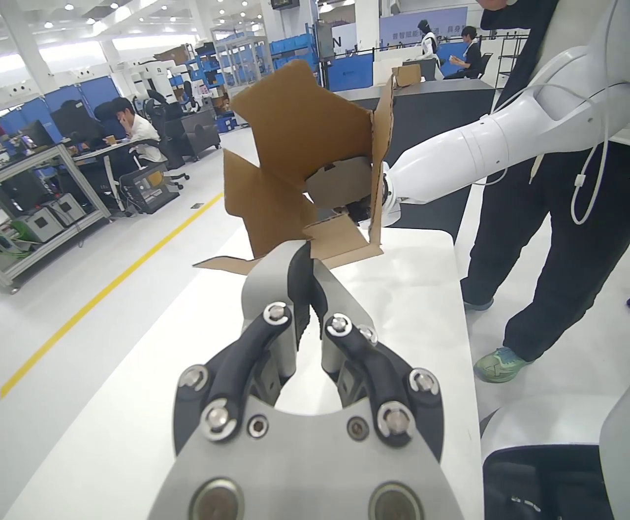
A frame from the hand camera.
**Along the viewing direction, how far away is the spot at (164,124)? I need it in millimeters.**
Approximately 2834 mm

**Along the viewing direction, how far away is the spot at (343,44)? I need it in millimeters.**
Approximately 5512 mm

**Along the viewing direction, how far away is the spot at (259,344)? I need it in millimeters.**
Approximately 76 mm

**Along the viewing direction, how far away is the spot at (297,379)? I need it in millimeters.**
Approximately 362 mm

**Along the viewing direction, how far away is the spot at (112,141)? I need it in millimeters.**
Approximately 2334 mm

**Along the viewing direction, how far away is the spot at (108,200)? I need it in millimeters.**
Approximately 2557 mm

